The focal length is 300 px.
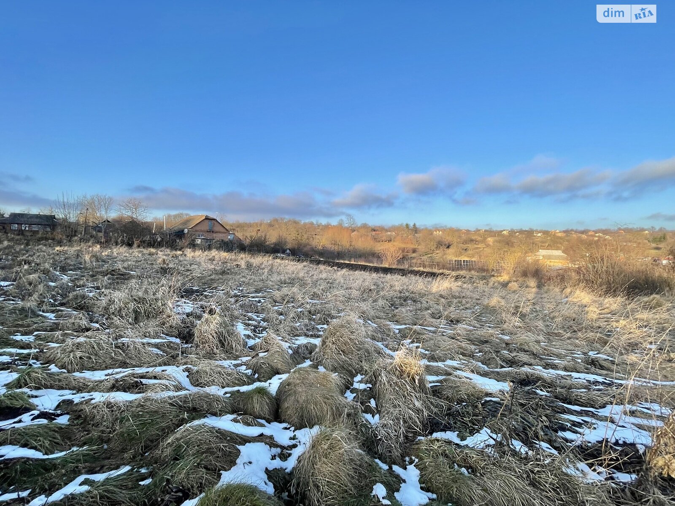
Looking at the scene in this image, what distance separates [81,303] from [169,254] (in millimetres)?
12379

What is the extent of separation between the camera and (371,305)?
8.09 m

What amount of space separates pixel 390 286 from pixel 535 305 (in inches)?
196

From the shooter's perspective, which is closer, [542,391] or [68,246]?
[542,391]

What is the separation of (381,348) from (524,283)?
15296 mm

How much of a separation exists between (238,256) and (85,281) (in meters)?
11.7

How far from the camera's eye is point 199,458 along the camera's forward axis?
2217 mm

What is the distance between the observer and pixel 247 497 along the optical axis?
1.91 m

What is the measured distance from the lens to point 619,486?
2.20 m

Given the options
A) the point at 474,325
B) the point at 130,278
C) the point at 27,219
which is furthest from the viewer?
the point at 27,219

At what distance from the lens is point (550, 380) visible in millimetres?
4219

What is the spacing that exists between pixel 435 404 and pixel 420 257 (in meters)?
32.3

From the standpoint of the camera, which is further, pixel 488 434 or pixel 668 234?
pixel 668 234

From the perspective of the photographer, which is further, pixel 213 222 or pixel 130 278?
pixel 213 222

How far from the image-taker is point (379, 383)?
3.45 m

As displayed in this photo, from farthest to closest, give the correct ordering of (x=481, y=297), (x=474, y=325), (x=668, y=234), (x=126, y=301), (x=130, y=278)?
(x=668, y=234) > (x=481, y=297) > (x=130, y=278) > (x=474, y=325) > (x=126, y=301)

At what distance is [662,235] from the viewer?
15180 millimetres

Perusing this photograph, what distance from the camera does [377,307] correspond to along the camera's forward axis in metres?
8.19

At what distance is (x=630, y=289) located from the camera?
42.8 ft

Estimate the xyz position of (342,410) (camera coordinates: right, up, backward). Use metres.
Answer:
(0.05, -1.61, -3.03)

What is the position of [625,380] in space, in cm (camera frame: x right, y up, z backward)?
(421, -186, -433)

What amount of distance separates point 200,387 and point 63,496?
1.61 metres

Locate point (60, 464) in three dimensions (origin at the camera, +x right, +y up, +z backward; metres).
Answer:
(-2.02, -1.54, -2.16)
